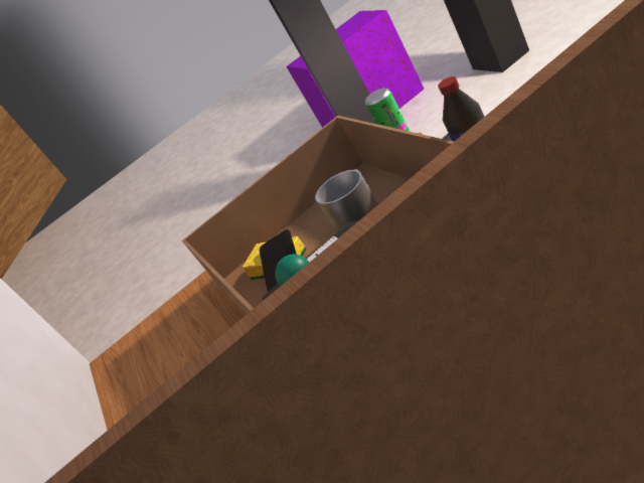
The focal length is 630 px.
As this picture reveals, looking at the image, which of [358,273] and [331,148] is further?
[331,148]

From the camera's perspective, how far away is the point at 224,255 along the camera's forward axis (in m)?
1.242

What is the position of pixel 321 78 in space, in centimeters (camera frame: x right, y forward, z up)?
(-0.2, 288.6, 74.3)

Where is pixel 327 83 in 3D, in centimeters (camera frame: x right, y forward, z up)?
(2.5, 290.5, 73.0)

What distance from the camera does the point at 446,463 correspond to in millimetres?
608

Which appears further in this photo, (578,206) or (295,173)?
(295,173)

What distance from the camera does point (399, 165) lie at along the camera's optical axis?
1.180m

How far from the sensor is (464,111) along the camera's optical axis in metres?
0.973

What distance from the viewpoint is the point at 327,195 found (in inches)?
44.57

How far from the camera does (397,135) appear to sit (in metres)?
1.096

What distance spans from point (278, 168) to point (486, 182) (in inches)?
29.75

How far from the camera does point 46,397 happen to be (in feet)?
3.048

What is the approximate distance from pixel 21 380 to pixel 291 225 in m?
0.578

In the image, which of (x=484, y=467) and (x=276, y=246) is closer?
(x=484, y=467)

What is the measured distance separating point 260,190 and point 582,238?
0.743m

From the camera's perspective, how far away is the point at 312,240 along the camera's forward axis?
1192 mm

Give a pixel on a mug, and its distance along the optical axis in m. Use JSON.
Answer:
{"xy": [348, 203], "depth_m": 1.059}

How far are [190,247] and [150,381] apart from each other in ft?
0.818
